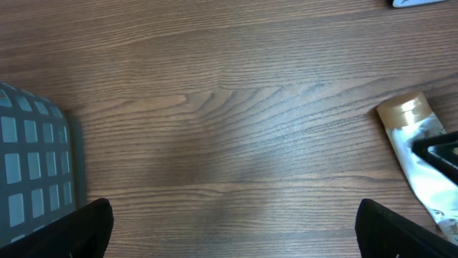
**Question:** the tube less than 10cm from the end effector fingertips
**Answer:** no

